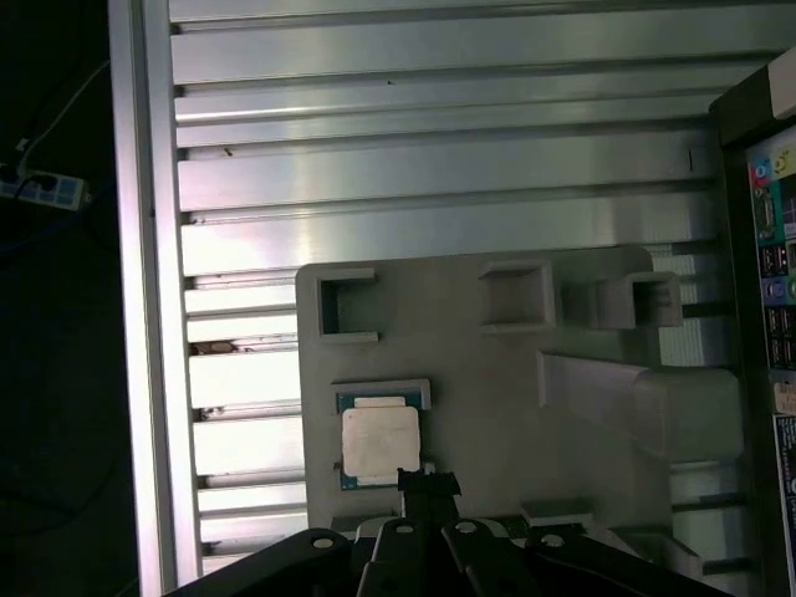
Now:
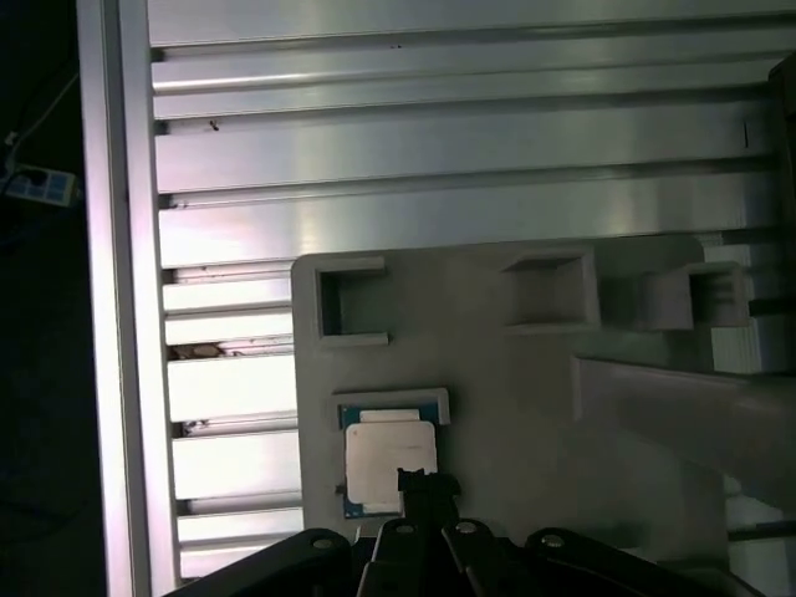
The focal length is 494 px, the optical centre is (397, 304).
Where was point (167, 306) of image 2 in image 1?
[188, 309]
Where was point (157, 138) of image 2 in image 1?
[179, 163]
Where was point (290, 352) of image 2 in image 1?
[294, 348]
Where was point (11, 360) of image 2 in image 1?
[23, 358]
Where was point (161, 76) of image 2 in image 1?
[182, 109]
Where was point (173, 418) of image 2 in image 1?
[194, 405]
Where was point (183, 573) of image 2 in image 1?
[203, 538]
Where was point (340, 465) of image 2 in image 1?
[337, 444]
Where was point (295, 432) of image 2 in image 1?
[299, 417]
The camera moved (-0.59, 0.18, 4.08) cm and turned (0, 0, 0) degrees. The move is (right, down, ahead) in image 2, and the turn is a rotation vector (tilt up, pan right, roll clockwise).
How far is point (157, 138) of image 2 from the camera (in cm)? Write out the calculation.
In image 1: (179, 163)
Lens distortion: small
With the camera's turn undone = (179, 163) rotated by (0, 0, 0) degrees = (179, 163)
Parallax in y = 163 - 138 = 25 px
Pixels from centre = 163 - 304 = -141 px
Depth = (focal length * move down - pixels from centre * move ahead) / parallax = (494 * 0.18 - (-141) * 4.08) / 25 = (88.92 - (-575.28)) / 25 = 664.2 / 25 = 26.6 cm
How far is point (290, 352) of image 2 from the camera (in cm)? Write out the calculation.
In image 1: (294, 348)
Lens distortion: small
With the camera's turn undone = (294, 348) rotated by (0, 0, 0) degrees = (294, 348)
Parallax in x = 294 - 290 = 4 px, too small to triangulate
Depth by eye: about 25.3 cm
